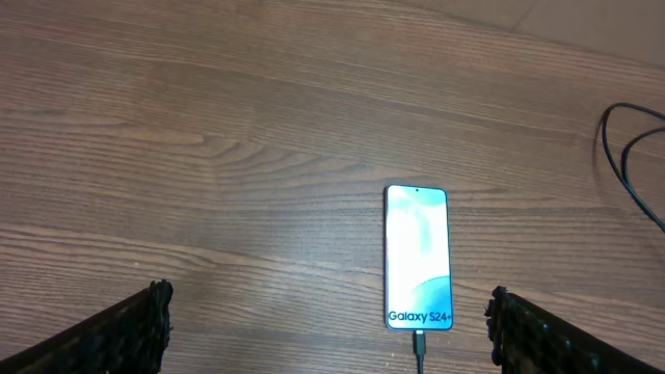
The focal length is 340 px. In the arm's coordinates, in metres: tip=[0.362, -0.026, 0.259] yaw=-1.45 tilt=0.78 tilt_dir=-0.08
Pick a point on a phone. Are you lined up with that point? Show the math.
Phone: pixel (419, 285)
Spot straight below the gripper: (281, 296)
Offset right in the picture ≈ 0.147 m
Offset up in the picture ≈ 0.012 m
Picture right, in the arm's axes = (cos(yaw), sin(yaw)) = (cos(-1.45), sin(-1.45)) = (0.121, -0.993)
Picture up, in the arm's axes = (-sin(yaw), cos(yaw)) = (0.993, 0.121)
Move = offset right * picture right + offset up * picture up = 0.147 * (0.121, -0.993) + 0.012 * (0.993, 0.121) = (0.030, -0.145) m
New position = tip + move = (0.362, -0.026) + (0.030, -0.145) = (0.392, -0.171) m
Distance to move = sqrt(0.030^2 + (-0.145)^2) = 0.148 m
Lined up (within 0.02 m)? 0.148 >= 0.02, so no
